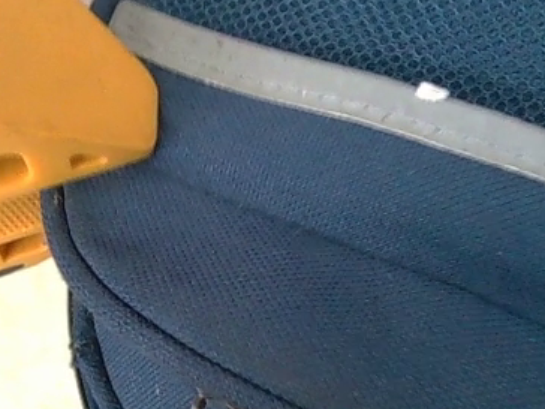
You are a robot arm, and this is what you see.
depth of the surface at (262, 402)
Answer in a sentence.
The z-distance from the camera to the surface at (262, 402) is 8.1 centimetres.
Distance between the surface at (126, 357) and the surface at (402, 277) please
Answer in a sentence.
Going straight from the surface at (126, 357) to the surface at (402, 277) covers 4.9 centimetres.
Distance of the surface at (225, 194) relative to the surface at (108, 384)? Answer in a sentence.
The distance of the surface at (108, 384) from the surface at (225, 194) is about 4.1 centimetres.
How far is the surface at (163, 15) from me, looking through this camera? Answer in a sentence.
The distance from the camera to the surface at (163, 15) is 11.8 centimetres.
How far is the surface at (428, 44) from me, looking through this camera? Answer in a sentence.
By my estimate, the surface at (428, 44) is 10.4 centimetres from the camera.
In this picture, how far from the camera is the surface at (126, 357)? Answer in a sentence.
The distance from the camera to the surface at (126, 357) is 9.9 centimetres.
